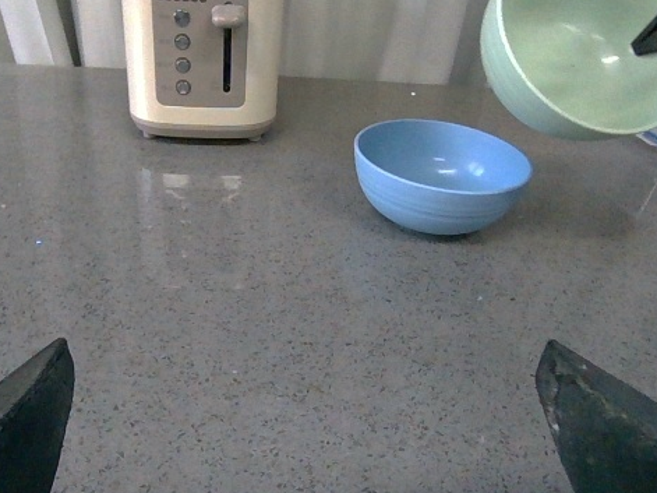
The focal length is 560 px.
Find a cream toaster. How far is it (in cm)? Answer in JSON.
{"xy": [202, 32], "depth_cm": 49.2}
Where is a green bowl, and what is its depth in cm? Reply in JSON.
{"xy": [576, 32], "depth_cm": 40.3}
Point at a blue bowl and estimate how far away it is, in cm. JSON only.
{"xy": [442, 173], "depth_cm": 48.5}
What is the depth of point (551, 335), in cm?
34.2
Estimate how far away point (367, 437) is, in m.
0.272
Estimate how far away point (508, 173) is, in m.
0.436
